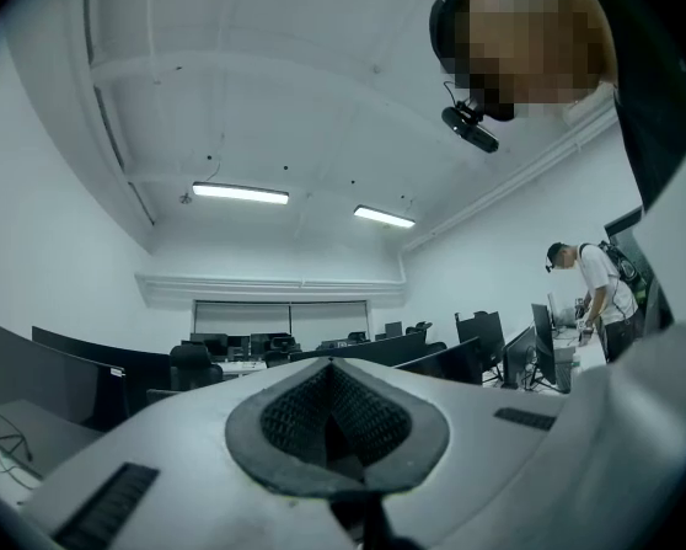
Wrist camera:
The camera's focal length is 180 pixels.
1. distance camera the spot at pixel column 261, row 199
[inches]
It's 83.4 in away.
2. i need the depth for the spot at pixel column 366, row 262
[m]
Roughly 4.193 m from the viewpoint.
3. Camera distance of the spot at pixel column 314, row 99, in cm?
The spot at pixel column 314, row 99 sits about 155.3 cm away.
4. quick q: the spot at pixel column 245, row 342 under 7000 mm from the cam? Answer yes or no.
yes
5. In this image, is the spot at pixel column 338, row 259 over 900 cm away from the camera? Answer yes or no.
no
